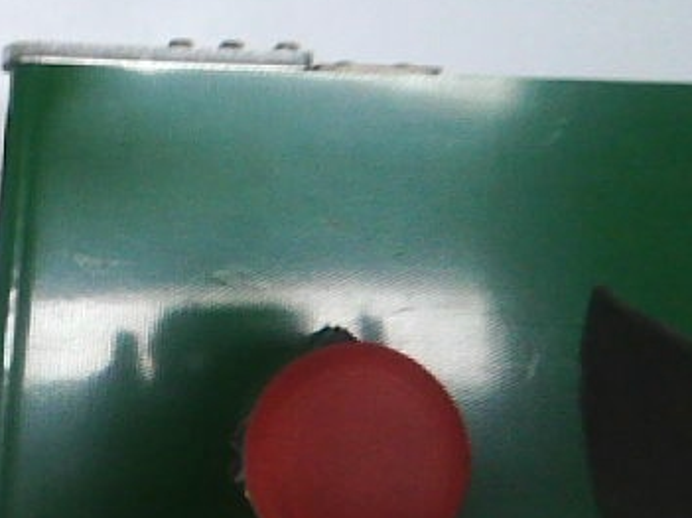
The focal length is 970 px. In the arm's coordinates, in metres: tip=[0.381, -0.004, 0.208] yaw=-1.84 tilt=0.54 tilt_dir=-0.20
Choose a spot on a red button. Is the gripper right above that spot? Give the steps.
Red button: pixel (353, 457)
Going straight down, the gripper lands at: (250, 420)
Error right in the image ~ 0.017 m
Error up in the image ~ -0.005 m
Image right, in the arm's axes = (cos(yaw), sin(yaw)) = (cos(-1.84), sin(-1.84)) = (-0.266, -0.964)
Image up, in the arm's axes = (-sin(yaw), cos(yaw)) = (0.964, -0.266)
Move = error right * image right + error up * image up = 0.017 * (-0.266, -0.964) + (-0.005) * (0.964, -0.266) = (-0.009, -0.015) m
Target = tip + move = (0.381, -0.004) + (-0.009, -0.015) = (0.372, -0.019) m
Distance to move = sqrt((-0.009)**2 + (-0.015)**2) = 0.017 m
Lined up (within 0.02 m)? 0.017 < 0.02, so yes
